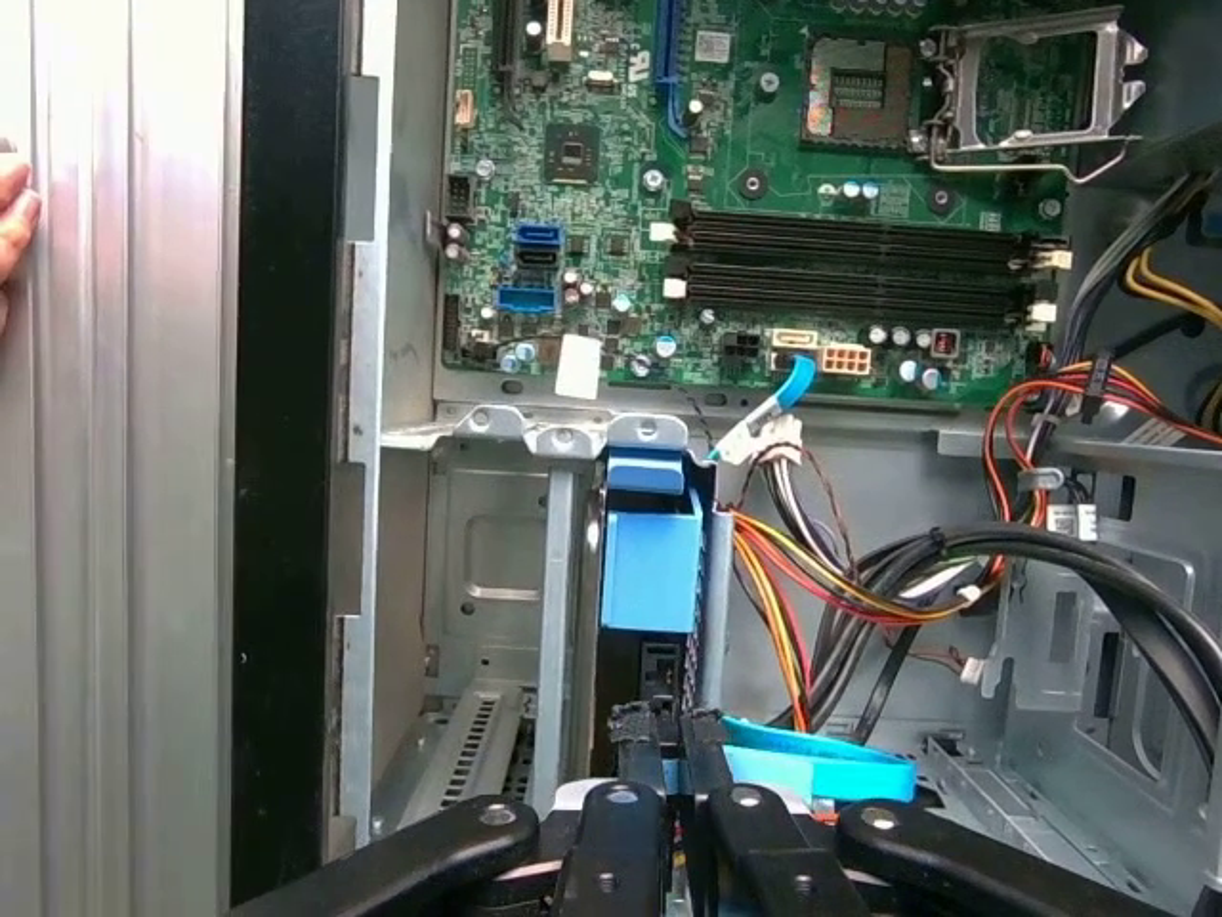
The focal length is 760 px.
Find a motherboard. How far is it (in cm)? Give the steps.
Location: (694, 186)
Opposite edges: (443, 203), (1062, 203)
Apparent span = 1062 - 443 = 619 px
Actual span ~ 24.3 cm
Distance = focal length * actual span / apparent span = 760 * 24.3 / 619 = 29.8 cm
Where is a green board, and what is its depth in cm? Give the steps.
Location: (736, 42)
Opposite edges: (472, 193), (1064, 193)
Apparent span = 1064 - 472 = 592 px
Actual span ~ 23.4 cm
Distance = focal length * actual span / apparent span = 760 * 23.4 / 592 = 30.0 cm
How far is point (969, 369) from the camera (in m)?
0.304
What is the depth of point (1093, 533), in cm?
26.7
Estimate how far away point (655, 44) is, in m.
0.291
